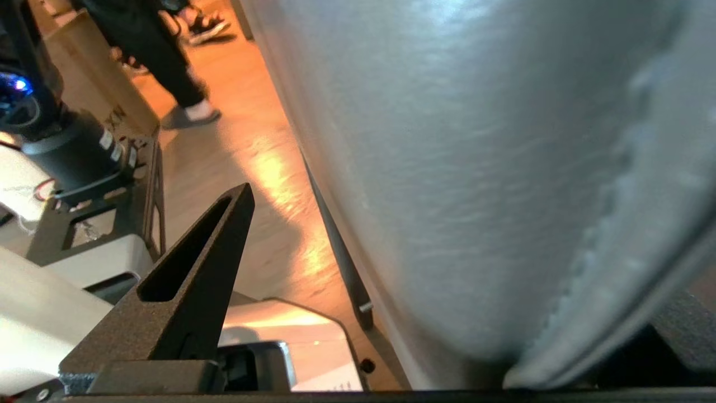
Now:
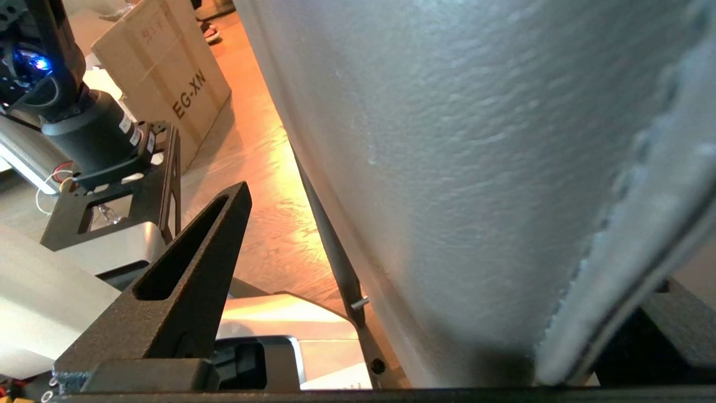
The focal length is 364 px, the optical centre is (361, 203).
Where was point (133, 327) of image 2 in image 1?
on the gripper
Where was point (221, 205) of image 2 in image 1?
on the gripper
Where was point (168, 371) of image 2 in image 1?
on the gripper
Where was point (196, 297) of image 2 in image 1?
on the gripper
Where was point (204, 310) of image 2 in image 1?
on the gripper
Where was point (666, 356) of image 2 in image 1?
on the gripper
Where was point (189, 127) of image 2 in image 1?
hidden
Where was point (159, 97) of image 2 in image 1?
hidden
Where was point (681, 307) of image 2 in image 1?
on the gripper
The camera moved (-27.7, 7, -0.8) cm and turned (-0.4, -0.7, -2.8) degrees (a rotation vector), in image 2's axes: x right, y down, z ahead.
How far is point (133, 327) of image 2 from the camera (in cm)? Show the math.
Same point in image 1: it moves with the camera, so can't triangulate
Estimated depth ≈ 6.9 cm
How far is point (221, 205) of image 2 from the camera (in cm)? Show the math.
Same point in image 1: it moves with the camera, so can't triangulate
Estimated depth ≈ 10.8 cm
